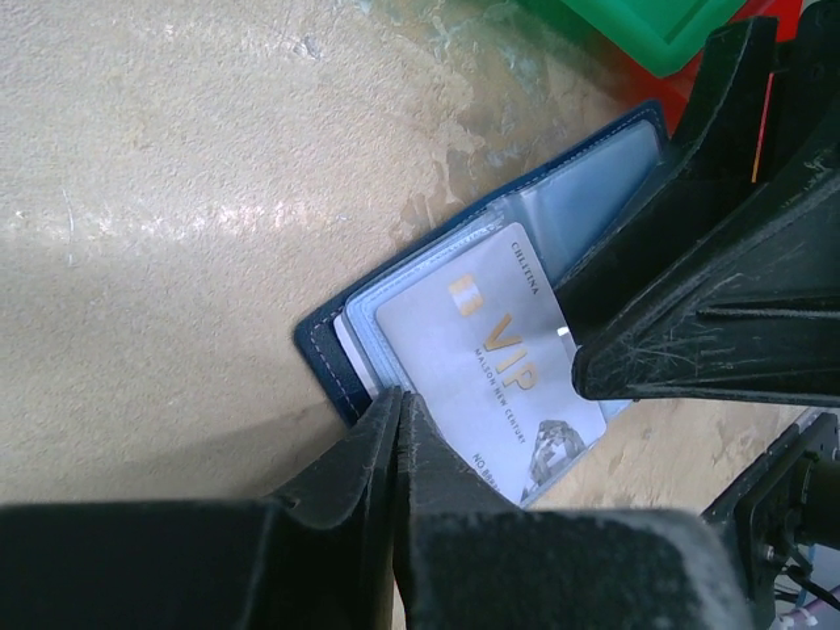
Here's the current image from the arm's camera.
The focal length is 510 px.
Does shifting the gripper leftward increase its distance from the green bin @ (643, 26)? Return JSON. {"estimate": true}
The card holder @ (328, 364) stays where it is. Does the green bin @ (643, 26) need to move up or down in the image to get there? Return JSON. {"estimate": "down"}
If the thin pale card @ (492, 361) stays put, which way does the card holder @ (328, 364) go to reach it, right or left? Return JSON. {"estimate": "right"}
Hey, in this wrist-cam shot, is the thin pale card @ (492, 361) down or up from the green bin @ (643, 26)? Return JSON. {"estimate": "down"}
